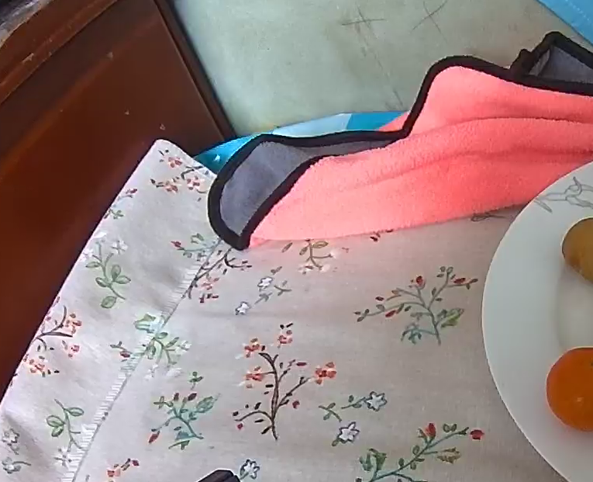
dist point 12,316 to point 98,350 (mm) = 57
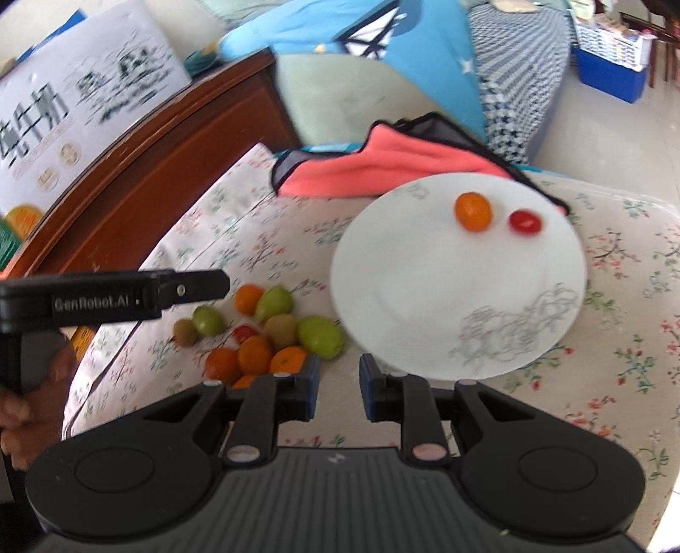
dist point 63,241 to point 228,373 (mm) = 282
